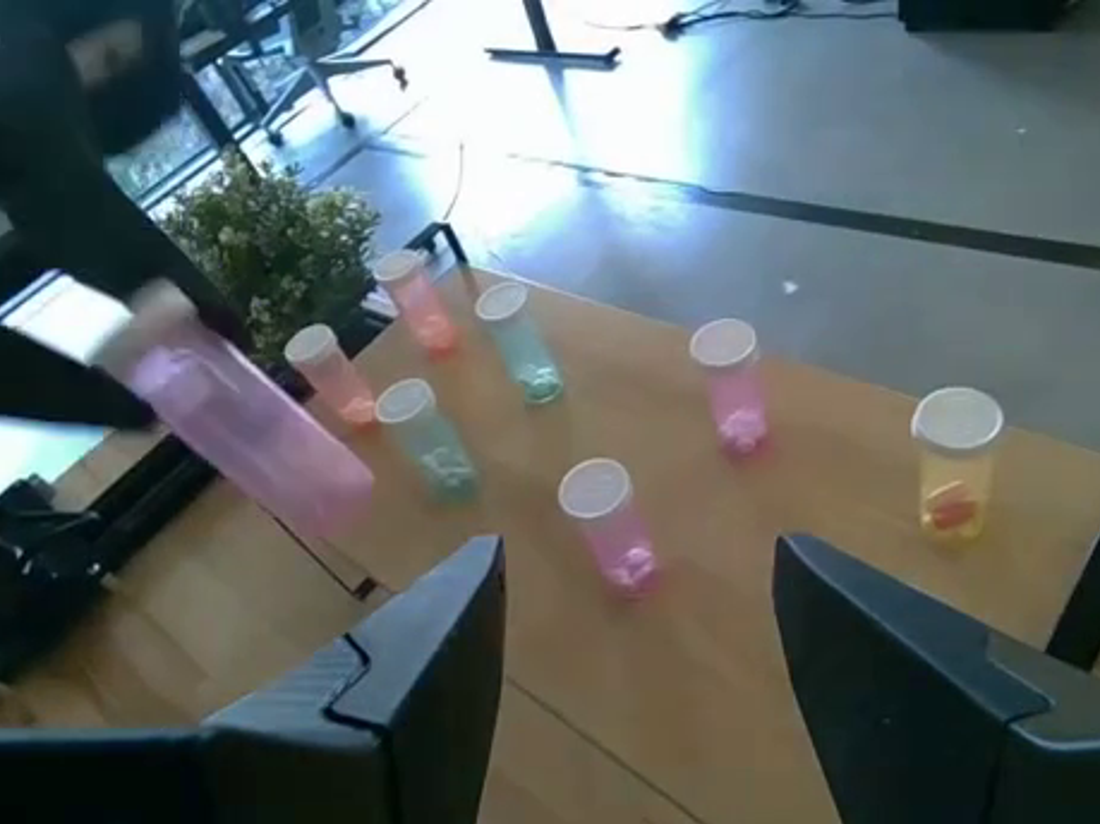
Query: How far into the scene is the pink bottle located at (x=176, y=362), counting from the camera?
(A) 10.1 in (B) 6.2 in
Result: B
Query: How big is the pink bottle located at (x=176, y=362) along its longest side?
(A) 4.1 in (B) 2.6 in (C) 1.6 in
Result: B
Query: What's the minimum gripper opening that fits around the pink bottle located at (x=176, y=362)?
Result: 0.8 in
